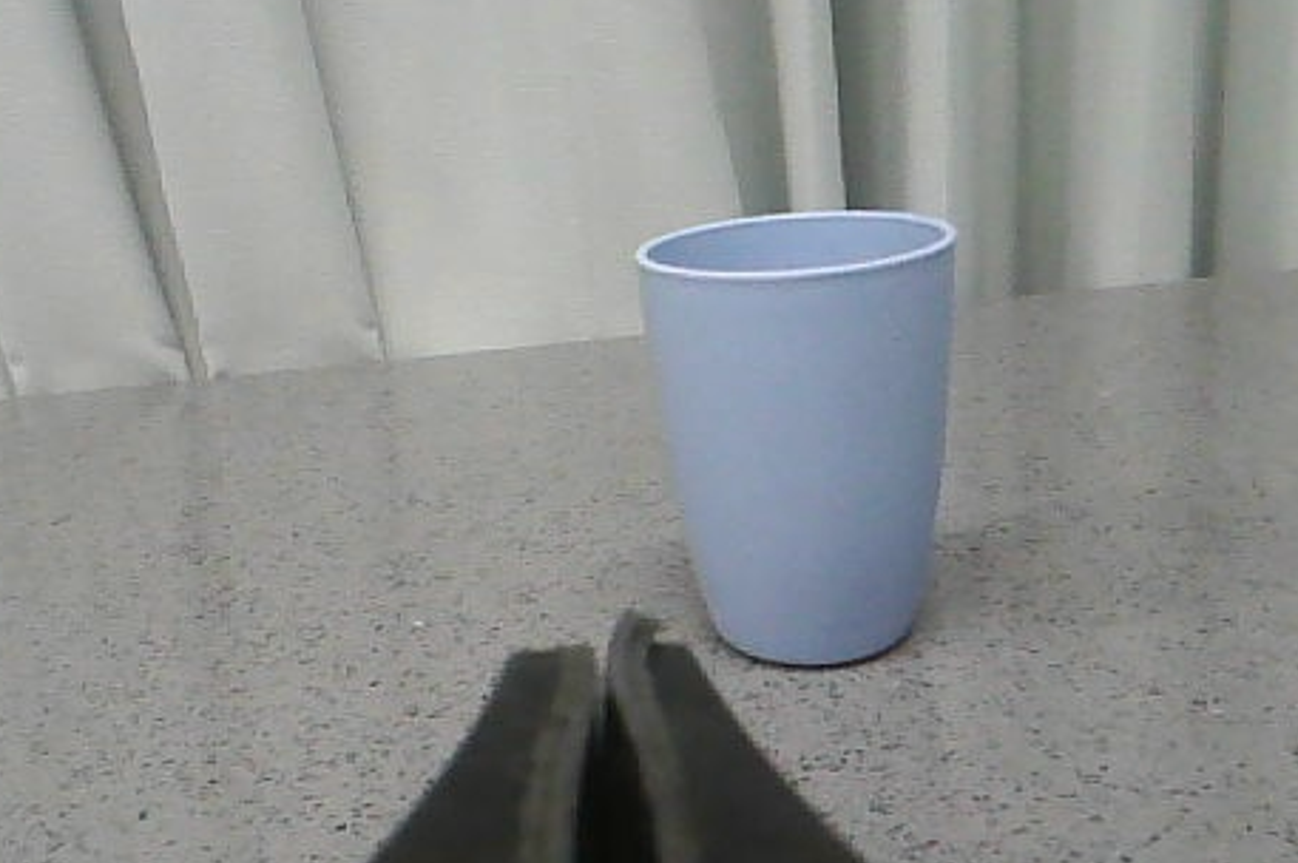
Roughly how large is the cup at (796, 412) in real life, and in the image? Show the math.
Physical size ≈ 12.1 cm
Edges: (796, 214), (796, 662)
Size in the image = 662 - 214 = 448 px
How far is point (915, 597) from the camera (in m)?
0.36
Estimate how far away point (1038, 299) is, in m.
0.69
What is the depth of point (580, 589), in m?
0.41
